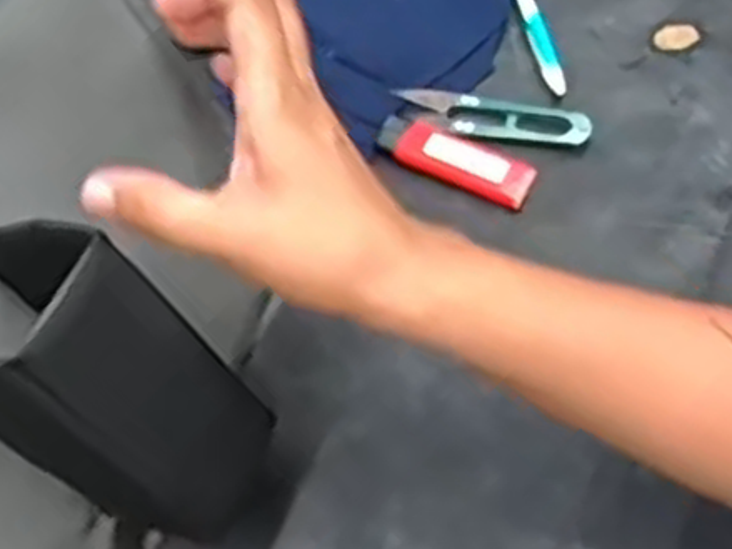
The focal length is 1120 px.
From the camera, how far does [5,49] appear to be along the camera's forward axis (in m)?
0.374

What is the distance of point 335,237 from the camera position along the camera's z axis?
1.223 feet

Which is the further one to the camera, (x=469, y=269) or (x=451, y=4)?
(x=451, y=4)

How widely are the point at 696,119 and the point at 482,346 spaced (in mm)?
240

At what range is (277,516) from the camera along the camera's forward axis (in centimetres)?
49.6

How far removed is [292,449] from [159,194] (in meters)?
0.170

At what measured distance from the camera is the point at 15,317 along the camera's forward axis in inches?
15.34

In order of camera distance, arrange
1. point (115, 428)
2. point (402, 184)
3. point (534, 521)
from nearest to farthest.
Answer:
1. point (115, 428)
2. point (534, 521)
3. point (402, 184)

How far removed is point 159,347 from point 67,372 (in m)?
0.035

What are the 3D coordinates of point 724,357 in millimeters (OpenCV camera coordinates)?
(123, 29, 382)

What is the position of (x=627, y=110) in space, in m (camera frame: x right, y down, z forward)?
(0.135, -0.084, 0.567)

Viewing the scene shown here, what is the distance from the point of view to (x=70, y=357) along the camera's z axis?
33.8 centimetres

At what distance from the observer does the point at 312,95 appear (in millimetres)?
388

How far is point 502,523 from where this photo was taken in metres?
0.484

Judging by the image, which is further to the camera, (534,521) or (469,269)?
(534,521)

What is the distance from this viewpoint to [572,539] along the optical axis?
0.478 m

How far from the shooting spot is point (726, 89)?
56.7 cm

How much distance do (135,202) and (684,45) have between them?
0.338 m

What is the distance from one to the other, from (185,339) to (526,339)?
0.116 meters

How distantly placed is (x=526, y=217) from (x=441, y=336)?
174 millimetres

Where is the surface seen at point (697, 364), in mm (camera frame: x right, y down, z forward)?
(114, 31, 383)

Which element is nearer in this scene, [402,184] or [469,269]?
[469,269]

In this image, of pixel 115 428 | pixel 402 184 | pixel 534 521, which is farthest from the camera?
pixel 402 184
